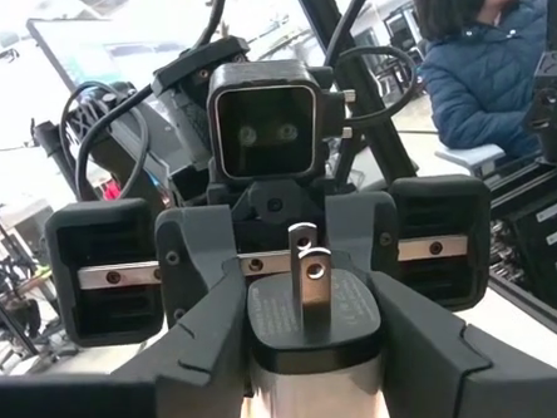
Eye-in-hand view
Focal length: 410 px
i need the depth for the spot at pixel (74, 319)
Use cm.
17.1 cm from the camera.

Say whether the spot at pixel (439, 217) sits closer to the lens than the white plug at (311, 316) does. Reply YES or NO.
NO

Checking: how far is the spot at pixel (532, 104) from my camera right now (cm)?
Roughly 58.8 cm from the viewpoint.

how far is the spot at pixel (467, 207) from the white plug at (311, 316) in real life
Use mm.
Best guess: 120 mm.

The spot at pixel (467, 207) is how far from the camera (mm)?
Estimated at 176 mm.

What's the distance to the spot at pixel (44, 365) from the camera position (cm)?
About 387.0 cm from the camera.

